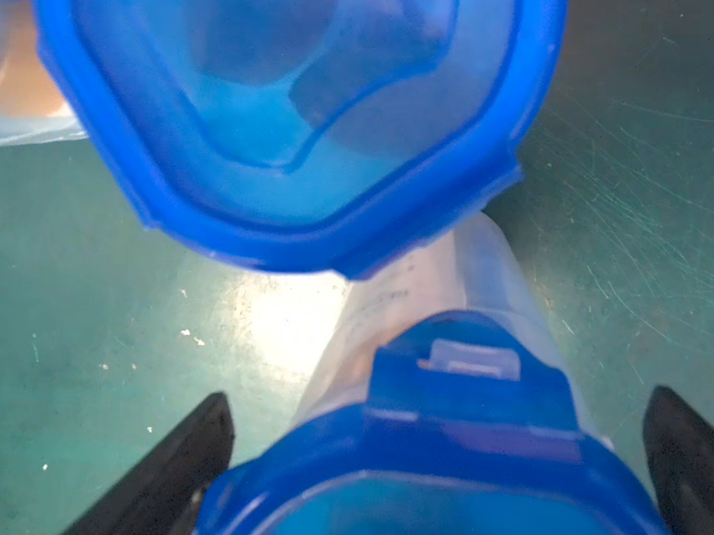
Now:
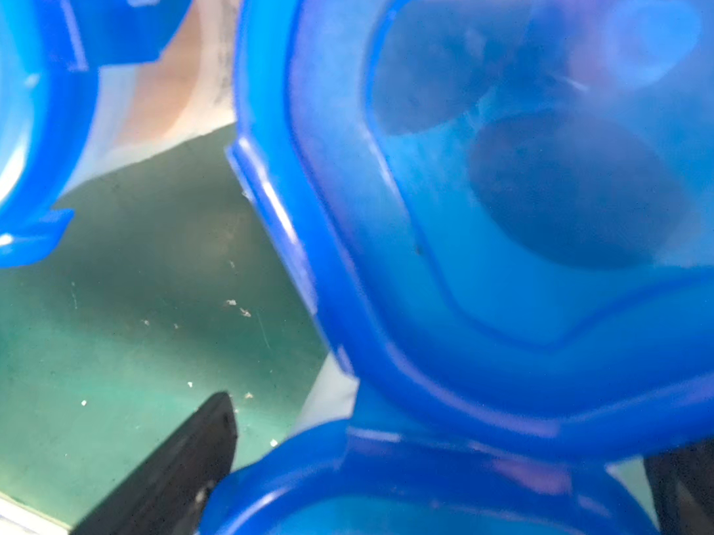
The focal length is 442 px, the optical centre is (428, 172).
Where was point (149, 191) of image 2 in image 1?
[102, 230]
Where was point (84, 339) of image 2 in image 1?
[44, 395]
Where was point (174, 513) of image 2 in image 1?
on the gripper
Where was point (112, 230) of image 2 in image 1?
[69, 274]
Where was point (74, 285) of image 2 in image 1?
[34, 337]
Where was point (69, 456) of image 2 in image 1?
[30, 533]
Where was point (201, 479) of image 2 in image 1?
on the gripper
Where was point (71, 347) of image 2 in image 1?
[32, 405]
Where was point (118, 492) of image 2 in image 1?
on the gripper
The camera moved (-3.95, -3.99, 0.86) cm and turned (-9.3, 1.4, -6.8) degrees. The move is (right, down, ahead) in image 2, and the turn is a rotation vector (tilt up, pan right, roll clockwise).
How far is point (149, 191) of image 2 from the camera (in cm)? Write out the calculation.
Match in image 1: (102, 230)
Lens distortion: small
Corrected for the turn = (102, 230) rotated by (9.3, -1.4, 6.8) degrees = (85, 118)
Disparity in y = 118 - 191 = -73 px
Pixels from centre = 118 - 172 = -54 px
Depth = (focal length × move down - pixels from centre × move ahead) / disparity = (442 × (-3.99) - (-54) × 0.86) / (-73) = (-1763.58 - (-46.44)) / (-73) = -1717.14 / (-73) = 23.5 cm
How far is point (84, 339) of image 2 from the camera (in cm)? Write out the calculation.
Match in image 1: (44, 395)
Lens distortion: small, but non-square pixels can throw off triangulation
Depth by eye ≈ 25.5 cm
